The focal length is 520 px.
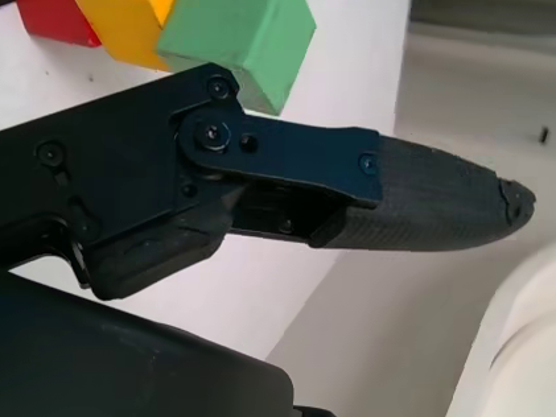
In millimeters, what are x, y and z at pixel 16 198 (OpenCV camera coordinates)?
(-38, -1, 73)

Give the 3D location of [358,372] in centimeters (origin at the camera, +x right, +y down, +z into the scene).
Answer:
(16.2, 33.2, 103.6)

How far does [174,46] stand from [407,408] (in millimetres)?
911

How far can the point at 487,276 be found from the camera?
3.844 feet

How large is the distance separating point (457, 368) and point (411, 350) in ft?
0.308

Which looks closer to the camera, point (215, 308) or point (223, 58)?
point (223, 58)

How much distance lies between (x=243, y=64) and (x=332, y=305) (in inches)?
35.29

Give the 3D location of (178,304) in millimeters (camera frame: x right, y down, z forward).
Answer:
(-97, 93, 498)

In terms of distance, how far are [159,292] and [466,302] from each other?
84.8 cm

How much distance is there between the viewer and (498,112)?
1615 mm

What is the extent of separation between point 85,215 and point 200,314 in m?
0.481

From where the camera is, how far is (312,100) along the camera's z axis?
633 mm

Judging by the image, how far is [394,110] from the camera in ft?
3.131

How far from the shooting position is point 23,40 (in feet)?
0.914

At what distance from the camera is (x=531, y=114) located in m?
1.586

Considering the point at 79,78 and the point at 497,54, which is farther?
the point at 497,54

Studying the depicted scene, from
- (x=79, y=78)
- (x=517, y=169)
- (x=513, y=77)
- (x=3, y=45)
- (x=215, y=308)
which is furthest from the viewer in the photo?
(x=513, y=77)

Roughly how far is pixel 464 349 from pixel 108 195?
1083mm

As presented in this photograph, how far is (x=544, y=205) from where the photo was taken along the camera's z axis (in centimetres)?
131.0

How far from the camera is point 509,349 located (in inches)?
38.32

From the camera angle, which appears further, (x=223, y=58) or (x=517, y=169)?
(x=517, y=169)

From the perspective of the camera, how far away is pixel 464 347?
1.047m

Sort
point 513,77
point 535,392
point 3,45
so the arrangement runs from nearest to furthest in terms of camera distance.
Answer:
point 3,45 < point 535,392 < point 513,77
